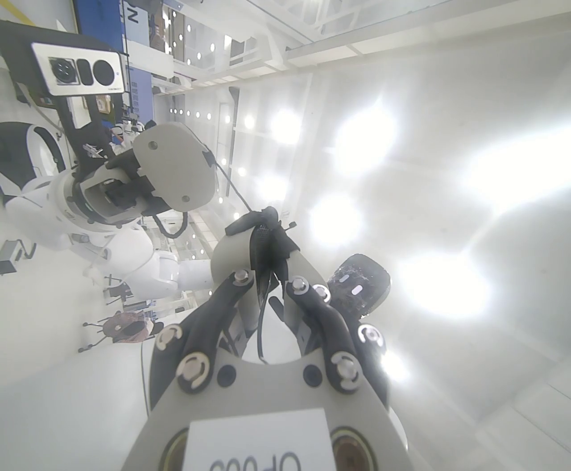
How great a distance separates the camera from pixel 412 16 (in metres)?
3.078

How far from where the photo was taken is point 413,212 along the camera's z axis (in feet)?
10.717

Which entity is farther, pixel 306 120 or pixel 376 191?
pixel 306 120

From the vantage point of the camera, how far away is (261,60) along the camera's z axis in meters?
4.586

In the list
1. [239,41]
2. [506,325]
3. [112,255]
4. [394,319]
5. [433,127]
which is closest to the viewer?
[112,255]

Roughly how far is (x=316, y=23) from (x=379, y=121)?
2.624 metres

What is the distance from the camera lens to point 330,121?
14.044 feet

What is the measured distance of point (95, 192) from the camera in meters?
0.156

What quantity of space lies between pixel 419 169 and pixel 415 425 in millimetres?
4182

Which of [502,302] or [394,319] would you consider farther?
[394,319]

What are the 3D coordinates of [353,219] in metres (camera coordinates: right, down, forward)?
(1.599, -0.296, 4.023)

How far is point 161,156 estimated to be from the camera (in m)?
0.139

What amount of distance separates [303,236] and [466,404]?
382.1cm

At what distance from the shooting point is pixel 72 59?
14.3 cm

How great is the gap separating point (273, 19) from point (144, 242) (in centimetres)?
605.5

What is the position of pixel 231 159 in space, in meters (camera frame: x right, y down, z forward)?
(-1.342, -2.314, 6.140)

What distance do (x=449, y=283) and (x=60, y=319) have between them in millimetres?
5091

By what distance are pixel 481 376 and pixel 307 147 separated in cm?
496.2

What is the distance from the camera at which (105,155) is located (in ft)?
0.681

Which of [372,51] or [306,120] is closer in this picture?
[372,51]

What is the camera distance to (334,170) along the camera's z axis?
4.282m

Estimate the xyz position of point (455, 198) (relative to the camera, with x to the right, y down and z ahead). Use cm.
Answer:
(262.2, -51.6, 288.8)

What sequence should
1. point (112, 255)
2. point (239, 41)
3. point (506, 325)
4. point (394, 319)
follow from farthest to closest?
1. point (239, 41)
2. point (394, 319)
3. point (506, 325)
4. point (112, 255)
